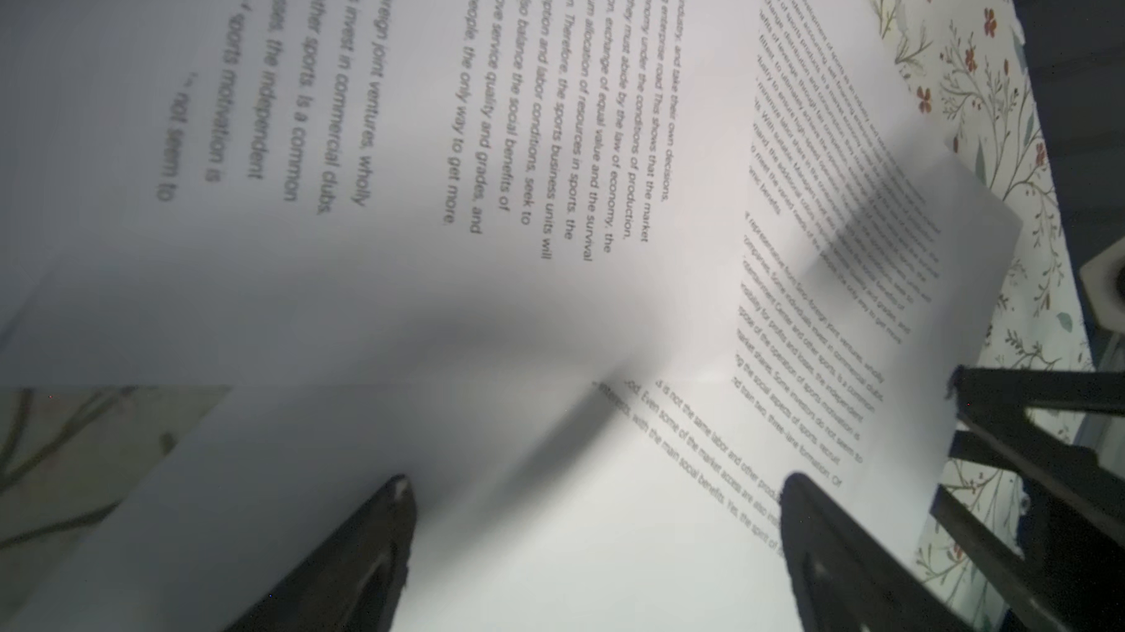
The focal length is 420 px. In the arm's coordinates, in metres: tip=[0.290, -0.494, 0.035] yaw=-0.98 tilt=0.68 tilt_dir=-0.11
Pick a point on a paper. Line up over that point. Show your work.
Paper: at (597, 499)
Where the gripper would land: (552, 460)
Gap right in the picture ≈ 0.014 m
Gap up in the picture ≈ -0.013 m
Picture right, in the arm's axes = (cos(yaw), sin(yaw)) = (cos(-0.98), sin(-0.98)) = (0.557, -0.830)
Picture up, in the arm's axes = (-sin(yaw), cos(yaw)) = (0.830, 0.557)
Move = gap right · picture right + gap up · picture up = 0.014 · (0.557, -0.830) + (-0.013) · (0.830, 0.557) = (-0.003, -0.019) m
Target = tip + move = (0.290, -0.494) + (-0.003, -0.019) = (0.287, -0.513) m
Distance to move = √((-0.003)² + (-0.019)²) = 0.019 m
Lined up already (within 0.02 m)? 0.019 < 0.02, so yes
